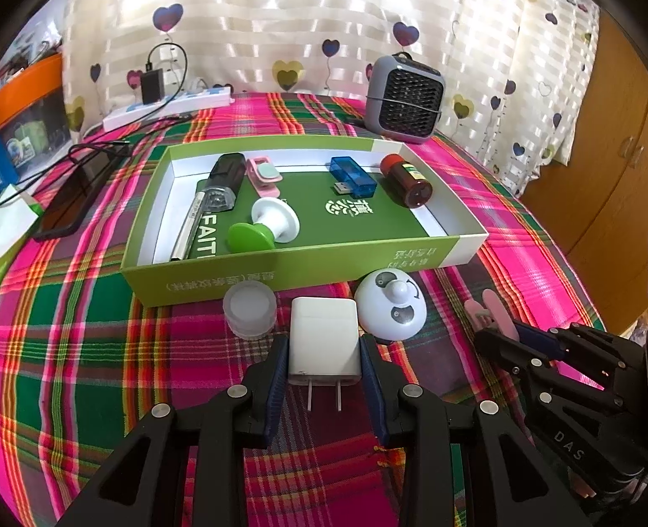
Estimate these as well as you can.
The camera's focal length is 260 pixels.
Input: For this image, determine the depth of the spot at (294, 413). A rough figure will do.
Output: Roughly 0.10 m.
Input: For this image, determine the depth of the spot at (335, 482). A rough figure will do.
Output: Roughly 0.08 m.
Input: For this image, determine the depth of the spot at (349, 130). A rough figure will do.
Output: Roughly 0.33 m.
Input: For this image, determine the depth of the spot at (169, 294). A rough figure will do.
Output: Roughly 0.12 m.
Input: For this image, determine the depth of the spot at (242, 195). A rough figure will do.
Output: Roughly 0.20 m.
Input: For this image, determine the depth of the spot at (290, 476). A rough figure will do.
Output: Roughly 0.08 m.
